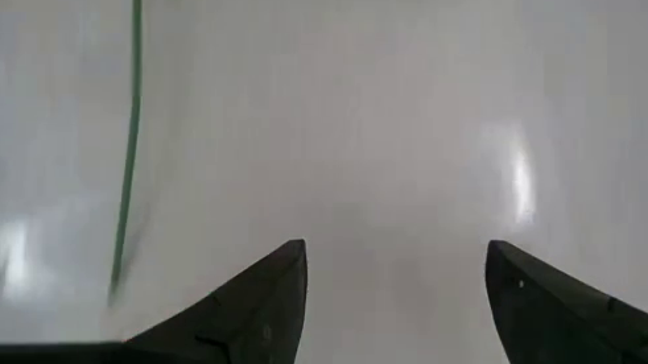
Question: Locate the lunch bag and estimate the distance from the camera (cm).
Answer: I can't tell, because I don't see any lunch bag.

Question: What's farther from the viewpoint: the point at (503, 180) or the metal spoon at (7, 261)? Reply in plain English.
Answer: I can't find the metal spoon in this picture.

Question: Which one is more in the foreground, the thin green stem at (133, 120) or the point at (364, 321)? Reply in plain English.
Answer: The point at (364, 321) is closer to the camera.

